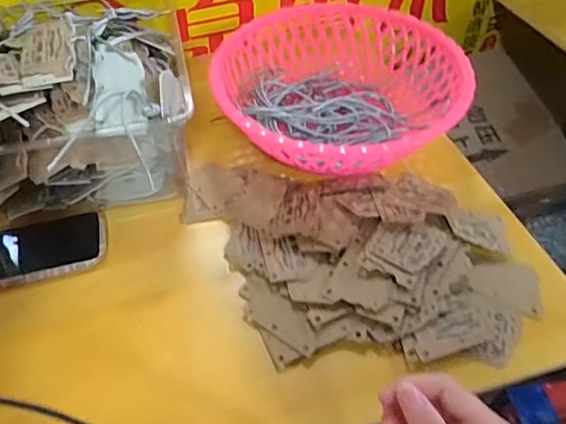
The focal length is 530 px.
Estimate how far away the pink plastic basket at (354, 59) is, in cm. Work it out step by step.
Endpoints: (210, 87), (476, 87)
Actual span ≈ 33.9 cm
Apparent span = 476 - 210 = 266 px
Depth = focal length * actual span / apparent span = 530 * 33.9 / 266 = 67.5 cm
